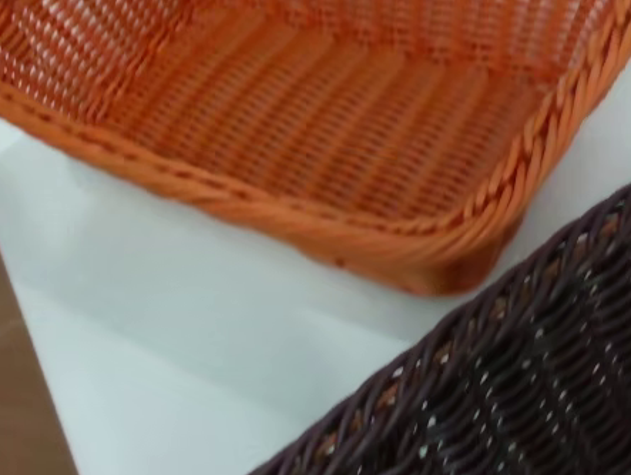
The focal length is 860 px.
the orange basket at (321, 87) camera range (centimetres):
44.2
estimated depth of the brown basket at (561, 412) (centimetres):
27.5
pixel (436, 290) depth (from camera) (centimetres):
34.1
estimated depth of pixel (27, 460) (centimetres):
122.4
